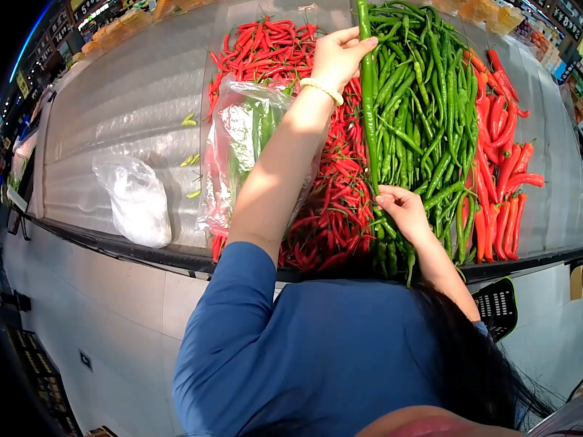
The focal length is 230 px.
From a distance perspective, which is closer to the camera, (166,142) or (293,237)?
(293,237)

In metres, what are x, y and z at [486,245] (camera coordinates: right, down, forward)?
(0.529, 0.082, 0.440)

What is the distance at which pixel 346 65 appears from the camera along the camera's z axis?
0.720ft

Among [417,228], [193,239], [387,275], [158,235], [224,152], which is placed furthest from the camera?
[193,239]

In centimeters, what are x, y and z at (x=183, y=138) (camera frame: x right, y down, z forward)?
(-30.6, -21.5, 54.4)

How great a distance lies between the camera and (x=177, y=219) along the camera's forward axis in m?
0.574

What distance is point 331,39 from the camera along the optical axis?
21.7 cm

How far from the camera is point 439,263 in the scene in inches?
12.05

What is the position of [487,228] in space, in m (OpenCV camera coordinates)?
(0.513, 0.033, 0.424)

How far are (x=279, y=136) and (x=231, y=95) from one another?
0.487 feet

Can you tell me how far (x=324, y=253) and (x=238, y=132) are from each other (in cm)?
28.6

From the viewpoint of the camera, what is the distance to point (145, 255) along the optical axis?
0.625m

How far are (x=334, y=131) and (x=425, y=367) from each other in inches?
18.30

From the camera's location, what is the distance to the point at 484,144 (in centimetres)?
40.4

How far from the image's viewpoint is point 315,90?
0.780ft

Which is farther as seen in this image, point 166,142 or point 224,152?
point 166,142

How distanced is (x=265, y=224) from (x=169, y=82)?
1.910 feet

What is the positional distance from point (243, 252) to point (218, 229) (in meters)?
0.173

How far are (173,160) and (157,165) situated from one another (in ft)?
0.210

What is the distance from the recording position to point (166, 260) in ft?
2.006

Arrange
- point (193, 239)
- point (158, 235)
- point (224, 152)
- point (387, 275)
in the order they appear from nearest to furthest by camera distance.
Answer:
point (224, 152) < point (387, 275) < point (158, 235) < point (193, 239)

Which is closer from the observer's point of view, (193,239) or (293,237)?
(293,237)

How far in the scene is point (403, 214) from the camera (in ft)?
1.110
